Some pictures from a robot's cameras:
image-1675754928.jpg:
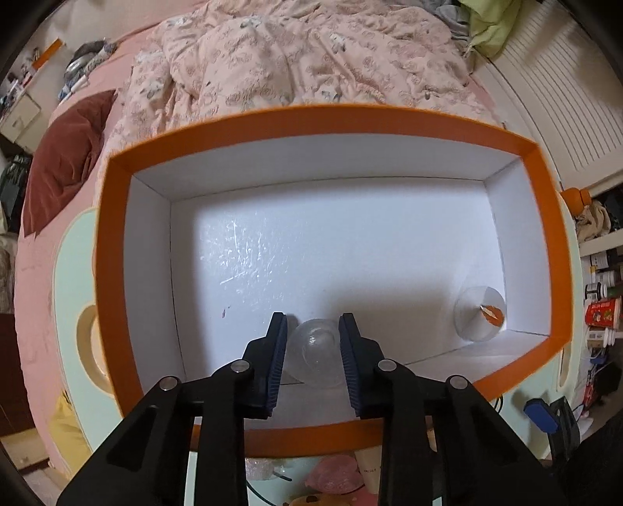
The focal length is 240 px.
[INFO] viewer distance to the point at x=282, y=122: 87 mm
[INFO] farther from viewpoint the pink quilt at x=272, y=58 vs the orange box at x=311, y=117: the pink quilt
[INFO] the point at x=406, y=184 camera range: 145 mm
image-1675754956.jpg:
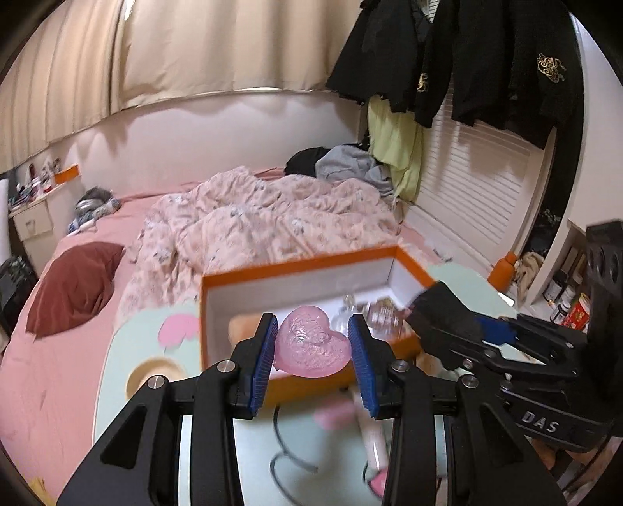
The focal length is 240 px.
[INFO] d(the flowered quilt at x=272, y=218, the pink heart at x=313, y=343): 735 mm
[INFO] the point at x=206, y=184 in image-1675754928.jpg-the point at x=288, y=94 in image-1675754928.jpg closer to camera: the point at x=206, y=184 in image-1675754928.jpg
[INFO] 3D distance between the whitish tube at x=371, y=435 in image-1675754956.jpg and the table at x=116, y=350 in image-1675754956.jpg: 293 mm
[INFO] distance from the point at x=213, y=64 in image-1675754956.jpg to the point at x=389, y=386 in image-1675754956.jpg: 1466 mm
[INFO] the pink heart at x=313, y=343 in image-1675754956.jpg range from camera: 118 mm
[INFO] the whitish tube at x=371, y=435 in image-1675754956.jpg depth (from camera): 154 mm
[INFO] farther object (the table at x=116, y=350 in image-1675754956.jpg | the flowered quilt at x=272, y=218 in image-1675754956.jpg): the flowered quilt
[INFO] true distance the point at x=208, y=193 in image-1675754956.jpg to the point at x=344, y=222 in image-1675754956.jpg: 614 mm
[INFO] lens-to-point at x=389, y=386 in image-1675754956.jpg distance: 70 mm
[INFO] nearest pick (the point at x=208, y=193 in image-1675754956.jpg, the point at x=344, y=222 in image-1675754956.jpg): the point at x=344, y=222 in image-1675754956.jpg
